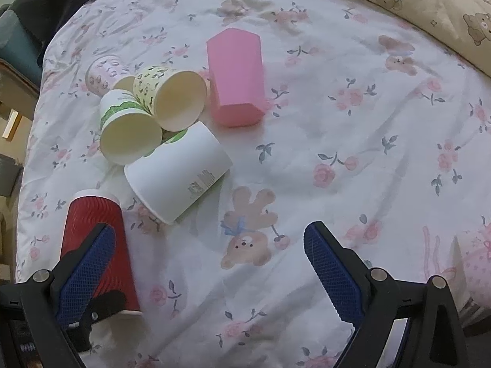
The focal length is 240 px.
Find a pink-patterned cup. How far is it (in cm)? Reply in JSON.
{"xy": [105, 74], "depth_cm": 29.7}
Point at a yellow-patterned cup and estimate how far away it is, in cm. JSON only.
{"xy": [171, 94], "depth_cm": 24.6}
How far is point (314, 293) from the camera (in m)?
0.159
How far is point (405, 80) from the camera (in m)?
0.193
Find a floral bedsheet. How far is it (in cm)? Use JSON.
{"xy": [382, 137], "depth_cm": 18.9}
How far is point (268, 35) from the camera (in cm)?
29.8
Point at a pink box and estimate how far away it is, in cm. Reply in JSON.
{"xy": [235, 65], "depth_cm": 23.2}
